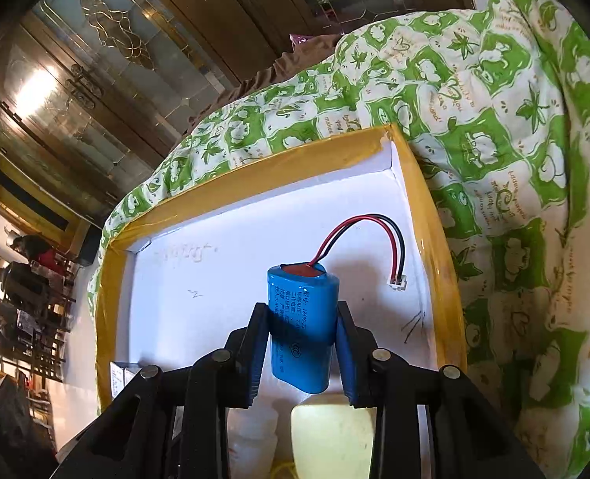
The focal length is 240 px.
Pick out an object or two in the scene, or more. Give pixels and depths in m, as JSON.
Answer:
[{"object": "blue battery pack", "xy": [302, 321], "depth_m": 0.104}, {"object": "small white connector", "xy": [397, 284], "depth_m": 0.127}]

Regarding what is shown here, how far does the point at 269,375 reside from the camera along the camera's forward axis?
0.448ft

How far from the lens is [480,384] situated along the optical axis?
83 millimetres

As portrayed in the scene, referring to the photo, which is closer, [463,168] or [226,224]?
[463,168]

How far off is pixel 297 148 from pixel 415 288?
0.359ft

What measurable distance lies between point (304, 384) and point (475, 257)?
119 millimetres

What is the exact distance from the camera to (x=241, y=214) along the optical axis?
19.5cm

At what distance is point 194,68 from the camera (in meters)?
0.735

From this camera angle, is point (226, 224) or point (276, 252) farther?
point (226, 224)

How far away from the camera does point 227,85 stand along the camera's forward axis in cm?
82.2

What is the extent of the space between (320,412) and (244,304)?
3.60 inches

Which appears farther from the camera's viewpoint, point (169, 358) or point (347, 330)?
point (169, 358)

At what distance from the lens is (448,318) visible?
86mm

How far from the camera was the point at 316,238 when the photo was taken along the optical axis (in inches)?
6.27

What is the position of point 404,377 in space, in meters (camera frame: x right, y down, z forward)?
(0.035, 0.043, 0.062)

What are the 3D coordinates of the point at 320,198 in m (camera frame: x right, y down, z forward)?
(0.018, -0.029, 0.169)

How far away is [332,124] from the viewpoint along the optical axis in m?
0.157

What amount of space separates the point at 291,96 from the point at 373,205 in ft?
0.738
